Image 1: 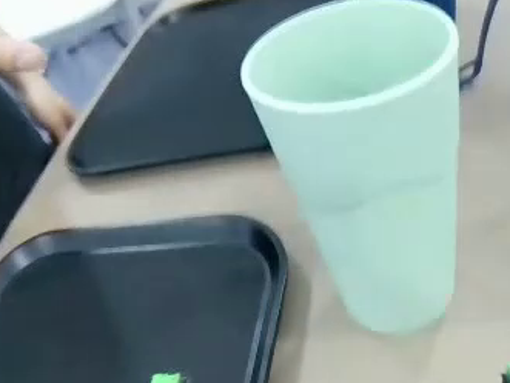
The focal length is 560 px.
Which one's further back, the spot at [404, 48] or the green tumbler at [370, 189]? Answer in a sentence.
The spot at [404, 48] is deeper.
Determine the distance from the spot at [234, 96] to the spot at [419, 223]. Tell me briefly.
~323 millimeters
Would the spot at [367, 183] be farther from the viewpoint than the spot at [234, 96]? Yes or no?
no
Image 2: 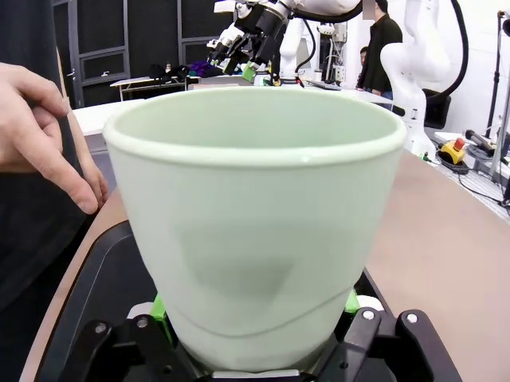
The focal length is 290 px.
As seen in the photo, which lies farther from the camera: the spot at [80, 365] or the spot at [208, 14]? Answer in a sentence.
The spot at [208, 14] is more distant.
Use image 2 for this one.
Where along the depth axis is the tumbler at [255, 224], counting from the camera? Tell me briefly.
Somewhere near 55 millimeters.
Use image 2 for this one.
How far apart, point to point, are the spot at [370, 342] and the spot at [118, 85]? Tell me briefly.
4438 millimeters or so.
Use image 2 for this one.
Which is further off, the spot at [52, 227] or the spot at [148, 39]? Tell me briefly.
The spot at [148, 39].
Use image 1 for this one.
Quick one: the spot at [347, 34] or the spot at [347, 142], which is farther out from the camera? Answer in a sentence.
My answer is the spot at [347, 34].
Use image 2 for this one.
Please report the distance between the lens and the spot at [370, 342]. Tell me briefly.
Estimated at 82 millimeters.
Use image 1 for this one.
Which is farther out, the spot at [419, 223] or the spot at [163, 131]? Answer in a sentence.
The spot at [163, 131] is further.
